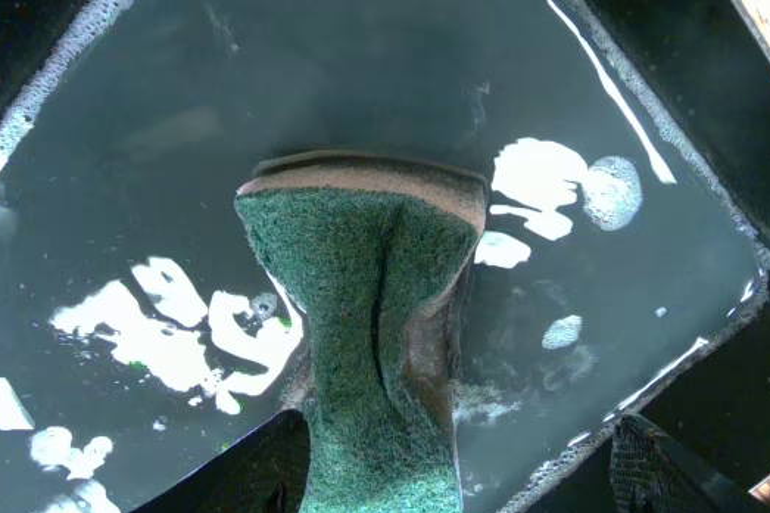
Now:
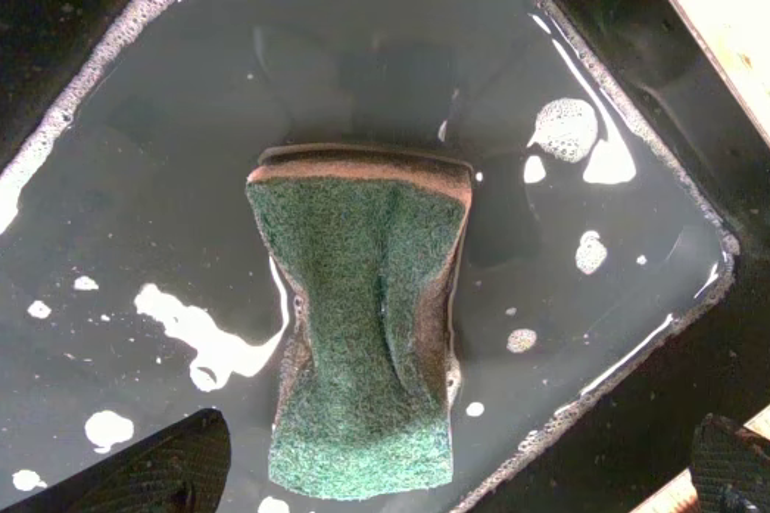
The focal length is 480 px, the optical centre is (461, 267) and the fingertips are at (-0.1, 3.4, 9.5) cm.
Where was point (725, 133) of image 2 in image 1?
[769, 135]
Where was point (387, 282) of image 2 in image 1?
[382, 305]
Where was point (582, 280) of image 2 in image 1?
[607, 298]
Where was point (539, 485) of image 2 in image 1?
out of view
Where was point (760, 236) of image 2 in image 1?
out of view
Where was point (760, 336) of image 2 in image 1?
out of view
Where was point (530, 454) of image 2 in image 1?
[544, 487]
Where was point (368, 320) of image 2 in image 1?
[366, 347]
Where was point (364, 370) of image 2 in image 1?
[362, 402]
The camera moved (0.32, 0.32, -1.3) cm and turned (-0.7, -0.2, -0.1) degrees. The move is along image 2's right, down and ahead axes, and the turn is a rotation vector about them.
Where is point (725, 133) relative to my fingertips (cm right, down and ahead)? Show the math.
Same point in image 1: (769, 135)
Lens distortion: small
Corrected for the turn = (769, 135) rotated by (0.7, 0.2, 0.1) degrees = (773, 129)
Shift in x = 773 − 725 = 48 px
Pixels from centre = 773 − 461 = 312 px
Depth = (focal length × move right − pixels from centre × move ahead) ÷ shift = (480 × 0.32 − 312 × (-1.3)) ÷ 48 = (153.6 − (-405.6)) ÷ 48 = 559.2 ÷ 48 = 11.7 cm
Right of the camera = (x − centre x) × depth ÷ focal length = (725 − 461) × 11.7 ÷ 480 = 6.4 cm
Down from the camera = (y − centre y) × depth ÷ focal length = (133 − 267) × 11.7 ÷ 480 = -3.3 cm
From the fingertips = (right, down, depth) − fingertips = (6.4, -3.3, 11.7) − (-0.1, 3.4, 9.5) = (6.5, -6.7, 2.2) cm
If I closed now, would that point be between the fingertips? no
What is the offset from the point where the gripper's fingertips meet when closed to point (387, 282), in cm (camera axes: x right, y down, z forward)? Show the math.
Same point in image 1: (382, 305)
Lens distortion: small
Corrected for the turn = (382, 305) rotated by (0.7, 0.2, 0.1) degrees = (384, 299)
Shift in y = 299 − 282 = 17 px
Pixels from centre = 299 − 267 = 32 px
Depth = (focal length × move down − pixels from centre × move ahead) ÷ shift = (480 × 0.32 − 32 × (-1.3)) ÷ 17 = (153.6 − (-41.6)) ÷ 17 = 195.2 ÷ 17 = 11.5 cm
Right of the camera = (x − centre x) × depth ÷ focal length = (387 − 461) × 11.5 ÷ 480 = -1.8 cm
Down from the camera = (y − centre y) × depth ÷ focal length = (282 − 267) × 11.5 ÷ 480 = 0.4 cm
From the fingertips = (right, down, depth) − fingertips = (-1.8, 0.4, 11.5) − (-0.1, 3.4, 9.5) = (-1.7, -3.0, 2.0) cm
If I closed now, would that point be between the fingertips? no
